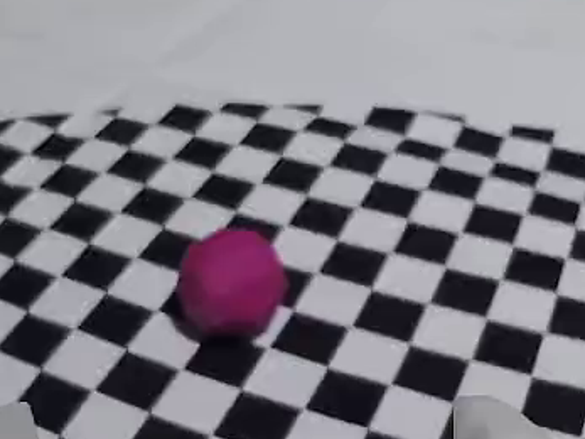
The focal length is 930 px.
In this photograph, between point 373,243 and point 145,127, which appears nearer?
point 373,243

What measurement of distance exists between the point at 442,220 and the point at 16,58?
24.3 centimetres

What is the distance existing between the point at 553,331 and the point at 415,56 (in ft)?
0.655

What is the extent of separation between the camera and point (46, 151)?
38.0 cm

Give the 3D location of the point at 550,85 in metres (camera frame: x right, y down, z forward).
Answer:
(0.124, -0.066, 0.433)

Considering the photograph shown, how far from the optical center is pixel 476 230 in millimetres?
336

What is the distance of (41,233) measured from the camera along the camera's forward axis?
334 mm

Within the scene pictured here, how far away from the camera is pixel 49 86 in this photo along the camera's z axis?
1.394ft

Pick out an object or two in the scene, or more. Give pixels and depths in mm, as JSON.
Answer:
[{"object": "pink ball", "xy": [231, 281], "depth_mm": 274}]

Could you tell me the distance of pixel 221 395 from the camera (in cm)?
27.2

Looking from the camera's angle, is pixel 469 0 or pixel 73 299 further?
pixel 469 0

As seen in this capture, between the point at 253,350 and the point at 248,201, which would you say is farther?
the point at 248,201

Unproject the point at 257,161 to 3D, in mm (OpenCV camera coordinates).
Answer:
(-14, -23, 374)

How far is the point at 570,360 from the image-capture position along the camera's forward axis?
282mm

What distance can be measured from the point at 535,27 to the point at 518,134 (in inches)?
4.58

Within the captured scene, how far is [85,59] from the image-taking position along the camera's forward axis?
1.467ft

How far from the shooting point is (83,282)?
0.312m

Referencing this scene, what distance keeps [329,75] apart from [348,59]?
1.8 centimetres
